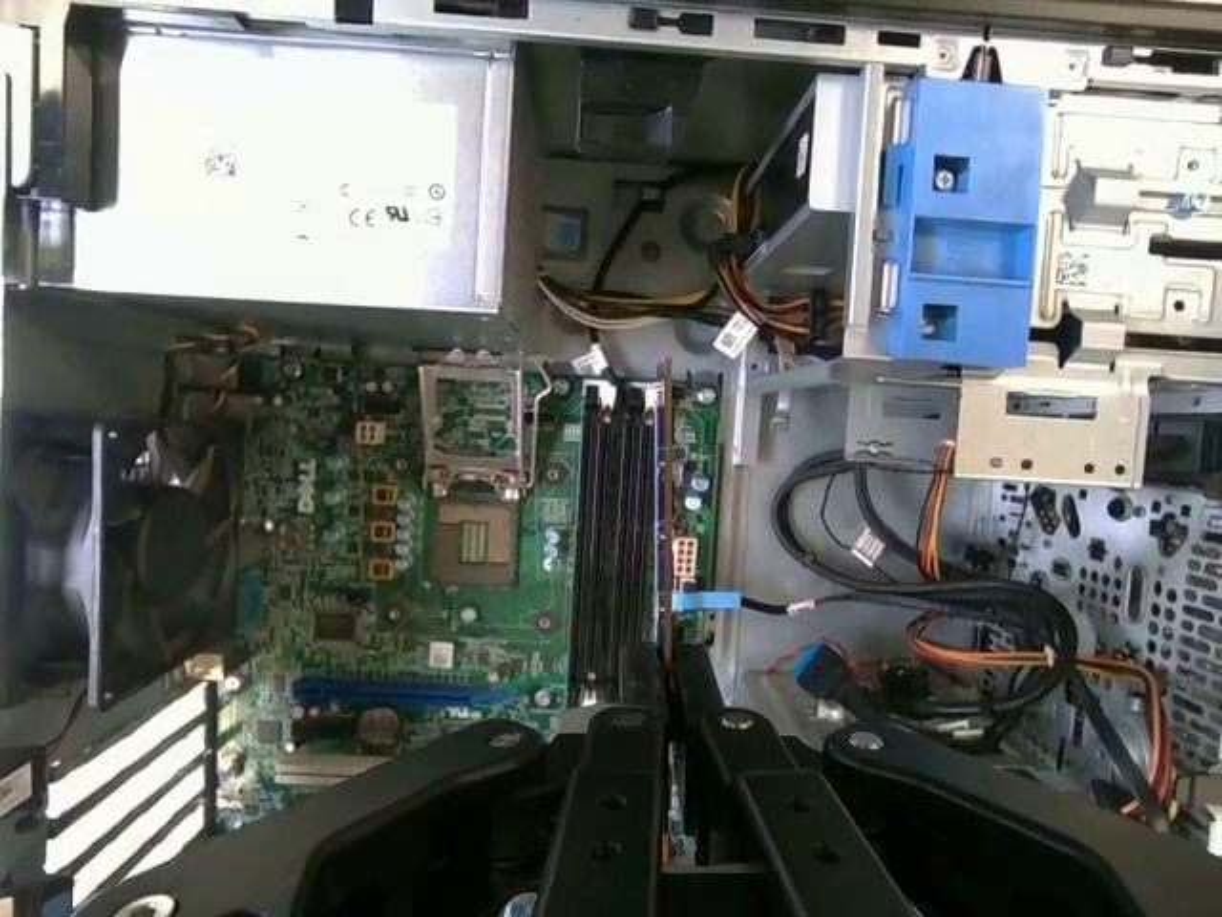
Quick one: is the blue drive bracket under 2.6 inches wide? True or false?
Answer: true
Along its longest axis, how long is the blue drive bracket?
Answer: 3.2 inches
